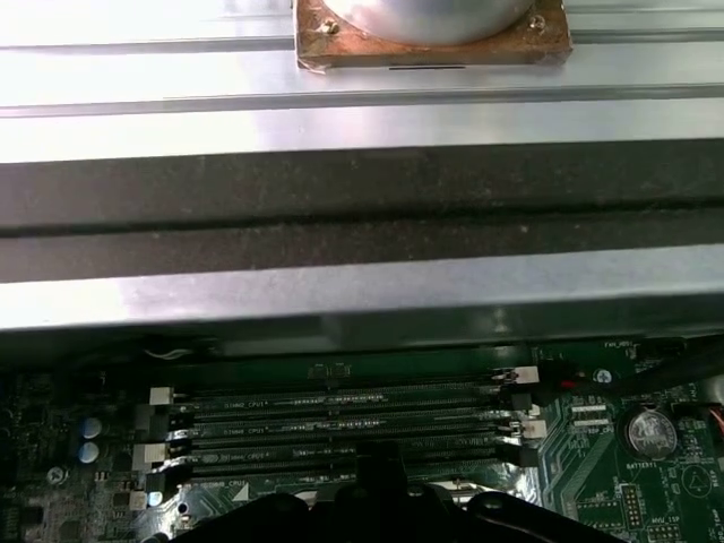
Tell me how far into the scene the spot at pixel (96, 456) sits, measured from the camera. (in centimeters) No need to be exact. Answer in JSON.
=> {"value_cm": 17}
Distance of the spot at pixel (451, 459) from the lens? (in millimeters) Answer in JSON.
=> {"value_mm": 181}
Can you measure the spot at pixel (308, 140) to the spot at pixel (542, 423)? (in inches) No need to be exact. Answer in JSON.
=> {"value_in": 7}
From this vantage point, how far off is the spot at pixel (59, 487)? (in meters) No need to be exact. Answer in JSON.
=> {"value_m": 0.17}
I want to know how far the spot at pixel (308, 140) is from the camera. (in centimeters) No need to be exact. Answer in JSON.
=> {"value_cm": 24}
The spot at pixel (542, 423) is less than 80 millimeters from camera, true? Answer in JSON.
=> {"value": false}
